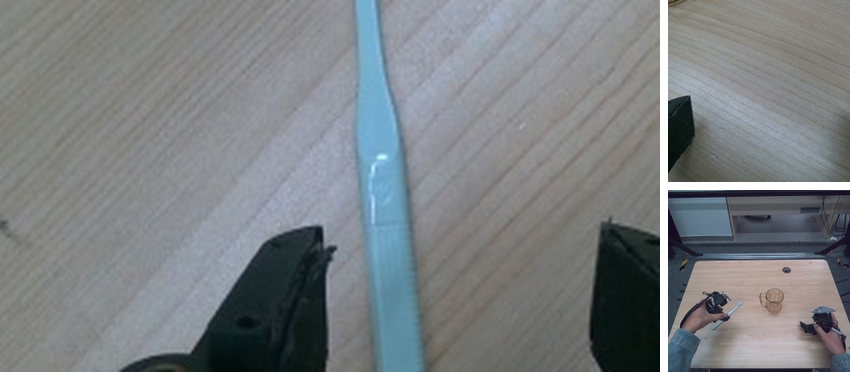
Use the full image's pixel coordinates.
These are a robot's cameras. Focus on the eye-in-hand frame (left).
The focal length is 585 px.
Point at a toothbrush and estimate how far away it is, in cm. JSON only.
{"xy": [389, 252], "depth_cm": 15.3}
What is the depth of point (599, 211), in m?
0.156
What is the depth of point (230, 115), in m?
0.160
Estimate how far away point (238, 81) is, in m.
0.160
